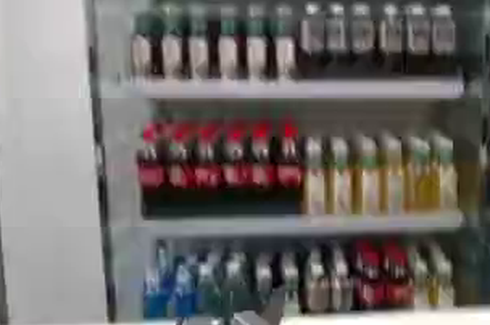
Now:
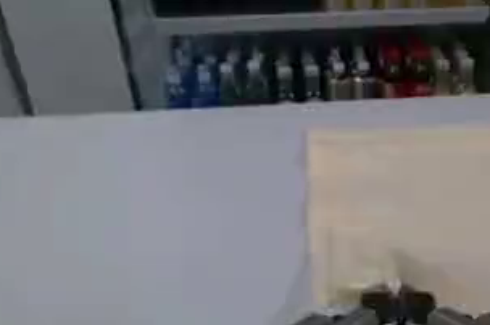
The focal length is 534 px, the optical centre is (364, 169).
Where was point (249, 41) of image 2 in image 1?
[230, 243]
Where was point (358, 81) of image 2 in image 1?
[336, 285]
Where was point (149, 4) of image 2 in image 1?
[138, 208]
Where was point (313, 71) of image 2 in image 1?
[292, 273]
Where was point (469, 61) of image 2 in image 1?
[447, 265]
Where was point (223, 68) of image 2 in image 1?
[202, 269]
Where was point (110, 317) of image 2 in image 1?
out of view
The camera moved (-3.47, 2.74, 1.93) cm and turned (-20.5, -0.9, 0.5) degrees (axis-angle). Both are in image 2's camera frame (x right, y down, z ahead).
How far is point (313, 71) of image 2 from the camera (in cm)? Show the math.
Same point in image 1: (292, 273)
Lens distortion: small
Without the rotation = (292, 273) rotated by (20.5, 0.9, -0.5) degrees = (301, 80)
Parallax in x = 301 - 313 = -12 px
Pixels from centre = 301 - 364 = -63 px
Depth = (focal length * move right - pixels from centre * move ahead) / parallax = (534 * (-3.47) - (-63) * 1.93) / (-12) = (-1852.98 - (-121.59)) / (-12) = -1731.39 / (-12) = 144.3 cm
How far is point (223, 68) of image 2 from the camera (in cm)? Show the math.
Same point in image 1: (202, 269)
Lens distortion: small
Without the rotation = (202, 269) rotated by (20.5, 0.9, -0.5) degrees = (212, 77)
Parallax in x = 212 - 223 = -11 px
Pixels from centre = 212 - 364 = -152 px
Depth = (focal length * move right - pixels from centre * move ahead) / parallax = (534 * (-3.47) - (-152) * 1.93) / (-11) = (-1852.98 - (-293.36)) / (-11) = -1559.62 / (-11) = 141.8 cm
